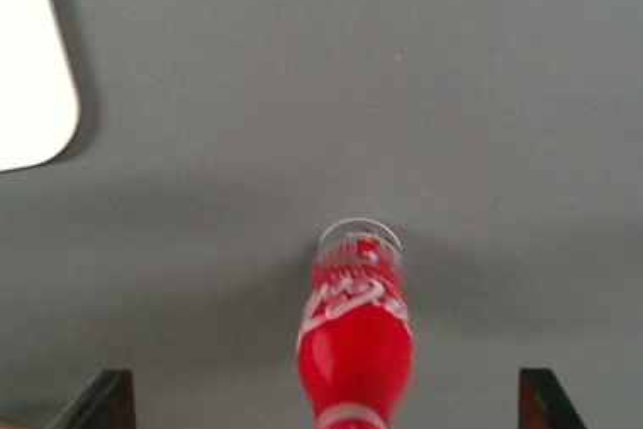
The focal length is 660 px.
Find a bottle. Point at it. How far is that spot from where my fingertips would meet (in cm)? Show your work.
Where the fingertips would meet: at (319, 381), depth ≈ 15.5 cm
Bottle: at (355, 341), depth ≈ 25.4 cm
Forward = object depth - fingertip depth = 25.4 - 15.5 = 9.9 cm
Right of the fingertips ≈ 0.8 cm
Down from the fingertips ≈ 1.9 cm
Straight-line distance = √(forward² + right² + down²) = √(9.9² + 0.8² + 1.9²) = 10.1 cm
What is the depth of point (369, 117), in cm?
35.9
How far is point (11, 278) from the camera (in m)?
0.379
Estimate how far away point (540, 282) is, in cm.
38.4
